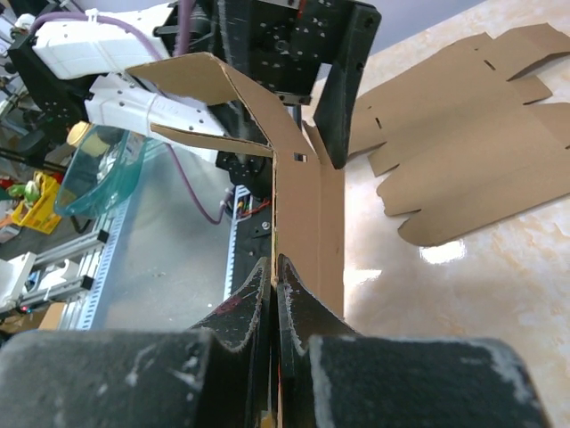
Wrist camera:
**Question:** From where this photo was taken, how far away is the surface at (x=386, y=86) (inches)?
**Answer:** The depth is 24.1 inches.

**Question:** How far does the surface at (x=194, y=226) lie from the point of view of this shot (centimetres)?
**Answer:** Somewhere near 69.6 centimetres.

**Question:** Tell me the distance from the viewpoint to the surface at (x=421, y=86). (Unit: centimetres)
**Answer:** Roughly 56.6 centimetres from the viewpoint.

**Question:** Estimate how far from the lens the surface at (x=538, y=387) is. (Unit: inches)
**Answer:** Somewhere near 12.6 inches.

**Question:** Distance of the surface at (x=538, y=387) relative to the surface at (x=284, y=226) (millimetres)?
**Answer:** Estimated: 321 millimetres.

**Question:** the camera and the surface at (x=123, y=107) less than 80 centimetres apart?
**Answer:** yes

